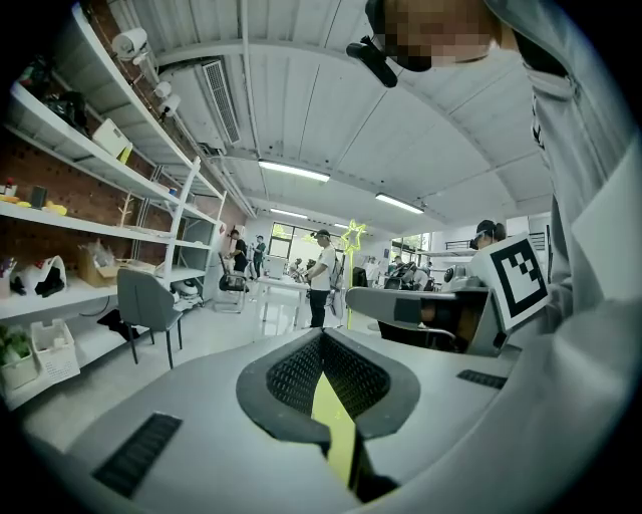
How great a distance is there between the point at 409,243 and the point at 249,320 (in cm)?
614.6

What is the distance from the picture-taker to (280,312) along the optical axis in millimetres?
3019

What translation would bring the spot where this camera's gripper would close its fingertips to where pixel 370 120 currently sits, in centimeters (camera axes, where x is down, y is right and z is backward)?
(-185.1, 66.9, -148.6)

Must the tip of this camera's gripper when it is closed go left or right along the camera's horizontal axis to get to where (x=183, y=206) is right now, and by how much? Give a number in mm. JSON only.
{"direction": "left", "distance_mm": 1588}

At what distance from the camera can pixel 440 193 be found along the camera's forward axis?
2.663 m

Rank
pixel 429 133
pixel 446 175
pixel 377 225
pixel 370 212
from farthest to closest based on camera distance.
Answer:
1. pixel 377 225
2. pixel 370 212
3. pixel 446 175
4. pixel 429 133

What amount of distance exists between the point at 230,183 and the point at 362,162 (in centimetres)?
306.6

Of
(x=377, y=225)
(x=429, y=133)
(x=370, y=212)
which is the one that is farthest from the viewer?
(x=377, y=225)

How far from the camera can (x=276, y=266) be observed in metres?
1.881

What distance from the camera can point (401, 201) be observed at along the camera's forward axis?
288.4 centimetres

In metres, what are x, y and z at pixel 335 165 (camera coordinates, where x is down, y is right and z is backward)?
(-1.764, 0.301, -2.735)

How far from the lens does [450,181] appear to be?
7.328ft

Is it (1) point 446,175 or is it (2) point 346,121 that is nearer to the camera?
(2) point 346,121

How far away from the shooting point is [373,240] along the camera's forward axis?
5.642 metres

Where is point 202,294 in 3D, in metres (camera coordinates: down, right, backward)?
(0.731, -2.139, -2.297)

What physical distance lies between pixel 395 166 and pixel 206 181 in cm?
310.2

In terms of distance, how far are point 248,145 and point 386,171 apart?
8.880 ft

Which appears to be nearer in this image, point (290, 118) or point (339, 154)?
point (290, 118)

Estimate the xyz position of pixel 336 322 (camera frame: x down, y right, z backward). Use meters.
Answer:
(1.393, 0.330, -2.920)

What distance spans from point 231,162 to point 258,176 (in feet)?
2.549

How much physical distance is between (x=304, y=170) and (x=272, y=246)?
10.942 feet

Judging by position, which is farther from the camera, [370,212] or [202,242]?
[370,212]

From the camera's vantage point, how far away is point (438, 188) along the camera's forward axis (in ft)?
8.471

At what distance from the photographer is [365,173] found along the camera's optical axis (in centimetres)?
281.3

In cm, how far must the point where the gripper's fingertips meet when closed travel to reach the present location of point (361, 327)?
333.8

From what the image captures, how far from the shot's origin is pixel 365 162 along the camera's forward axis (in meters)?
2.489

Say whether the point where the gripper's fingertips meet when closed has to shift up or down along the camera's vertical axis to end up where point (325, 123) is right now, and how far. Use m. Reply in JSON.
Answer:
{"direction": "up", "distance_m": 1.934}
